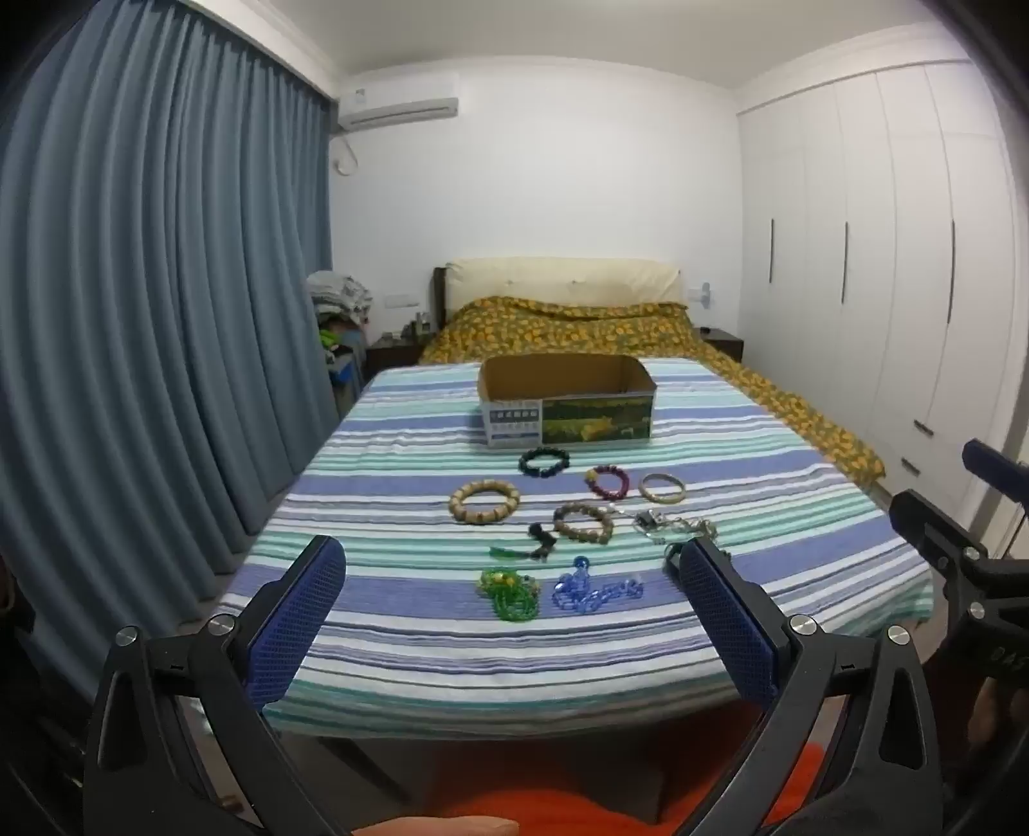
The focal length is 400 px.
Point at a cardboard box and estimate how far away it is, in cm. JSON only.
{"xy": [566, 399], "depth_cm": 60.1}
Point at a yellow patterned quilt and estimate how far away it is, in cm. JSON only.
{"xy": [491, 326], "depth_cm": 234.3}
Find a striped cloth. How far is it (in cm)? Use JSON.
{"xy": [412, 654], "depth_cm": 29.5}
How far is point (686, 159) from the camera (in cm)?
227.7
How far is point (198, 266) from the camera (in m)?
1.082
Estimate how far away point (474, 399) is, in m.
0.823
